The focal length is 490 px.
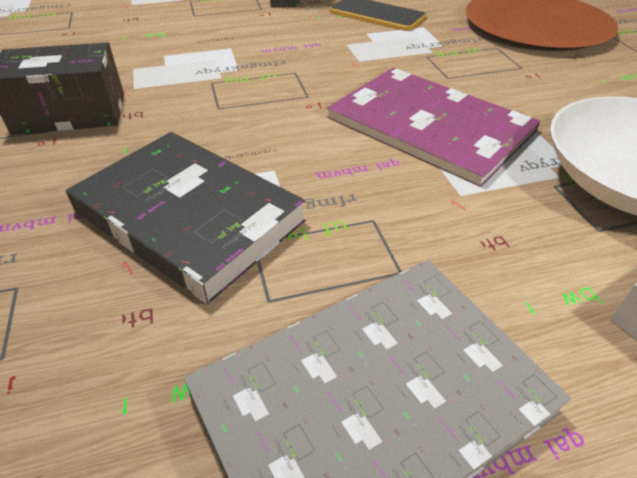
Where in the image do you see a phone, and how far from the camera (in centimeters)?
[379,13], 81.3 centimeters

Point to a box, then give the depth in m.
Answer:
[59,88], 0.538 m

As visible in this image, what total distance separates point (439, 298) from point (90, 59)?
46.2 centimetres

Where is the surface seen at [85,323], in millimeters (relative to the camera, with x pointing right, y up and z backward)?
(-180, -65, -381)

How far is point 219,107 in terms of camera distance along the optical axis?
0.613 m

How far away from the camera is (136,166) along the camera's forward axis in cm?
48.1

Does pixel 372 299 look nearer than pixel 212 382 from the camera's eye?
No

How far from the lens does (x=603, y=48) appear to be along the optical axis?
742 mm

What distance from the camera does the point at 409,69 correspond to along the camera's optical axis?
68.8 cm

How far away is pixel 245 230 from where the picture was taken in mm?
418

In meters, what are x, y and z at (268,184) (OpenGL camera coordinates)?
(-0.047, 0.051, -0.463)

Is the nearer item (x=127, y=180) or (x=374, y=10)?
(x=127, y=180)

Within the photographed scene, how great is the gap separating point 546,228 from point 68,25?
2.545ft

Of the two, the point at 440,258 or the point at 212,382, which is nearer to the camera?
the point at 212,382

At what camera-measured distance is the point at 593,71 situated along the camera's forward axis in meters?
0.688

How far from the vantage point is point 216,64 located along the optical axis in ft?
2.282

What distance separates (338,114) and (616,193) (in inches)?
11.91

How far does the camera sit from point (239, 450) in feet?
0.958

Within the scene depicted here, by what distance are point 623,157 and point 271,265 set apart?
15.86 inches

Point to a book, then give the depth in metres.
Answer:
[377, 389], 0.320 metres
